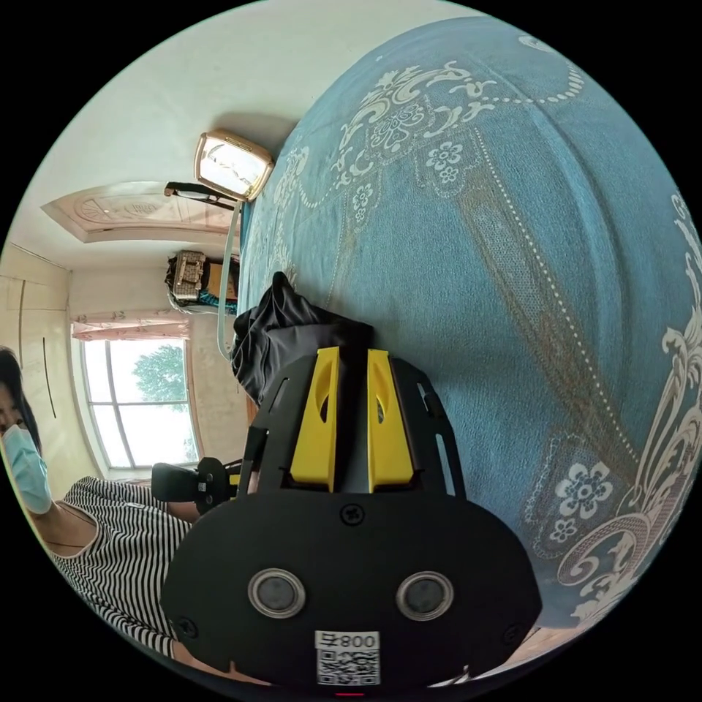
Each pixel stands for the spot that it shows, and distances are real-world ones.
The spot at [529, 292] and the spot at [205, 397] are 3062 millimetres apart.
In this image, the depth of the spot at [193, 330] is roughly 2071 millimetres.
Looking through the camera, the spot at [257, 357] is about 440 millimetres away.
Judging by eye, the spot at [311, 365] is 103 millimetres from the camera.
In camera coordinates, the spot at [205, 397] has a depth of 2324 millimetres.
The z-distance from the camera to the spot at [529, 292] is 76 millimetres.
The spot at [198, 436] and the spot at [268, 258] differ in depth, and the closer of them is the spot at [268, 258].
